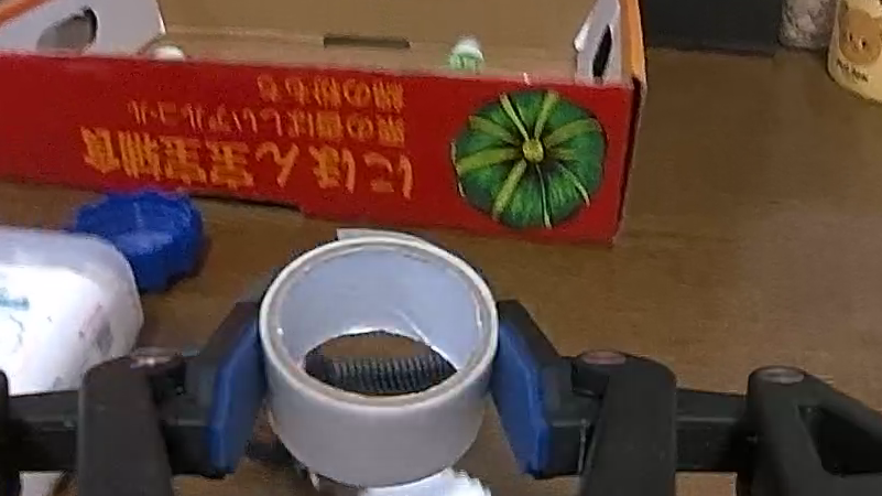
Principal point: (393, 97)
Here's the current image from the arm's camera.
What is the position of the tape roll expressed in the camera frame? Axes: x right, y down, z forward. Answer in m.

(0.003, 0.028, 0.146)

